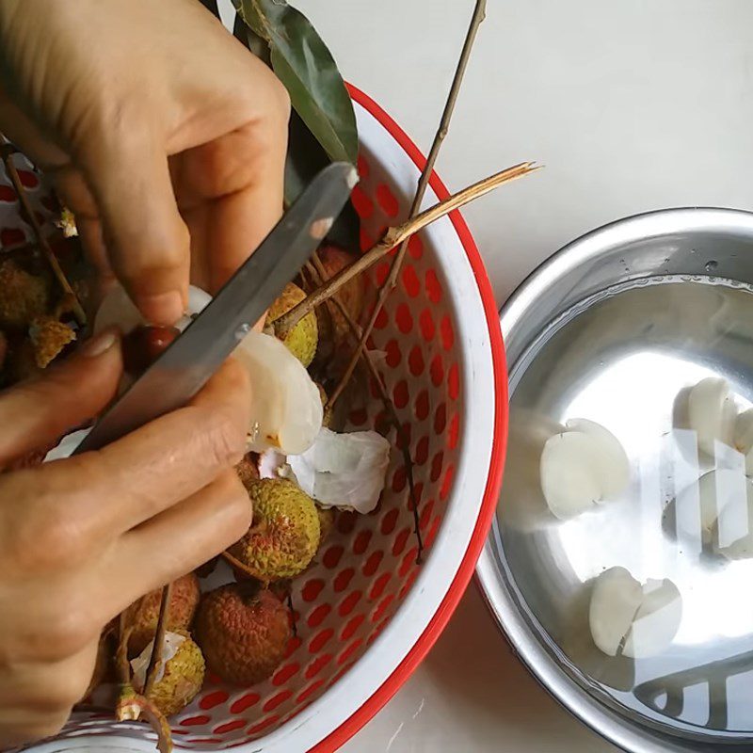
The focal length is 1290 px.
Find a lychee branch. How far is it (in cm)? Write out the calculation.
Location: (386, 401)
Opposite edges: (315, 251), (420, 562)
Span in the image = sqrt((420 - 315)**2 + (562 - 251)**2) = 328 px
Physical span ~ 12.0 cm
Depth = focal length * physical span / span in the image = 1290 * 12.0 / 328 = 47.2 cm
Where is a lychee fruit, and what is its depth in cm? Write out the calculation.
Location: (279, 531)
Opposite edges: (271, 581), (286, 479)
Span in the image = sqrt((286 - 271)**2 + (581 - 479)**2) = 103 px
Physical span ~ 3.7 cm
Depth = focal length * physical span / span in the image = 1290 * 3.7 / 103 = 46.3 cm
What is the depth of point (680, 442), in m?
0.574
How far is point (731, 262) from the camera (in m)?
0.557
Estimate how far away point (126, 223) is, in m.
0.357
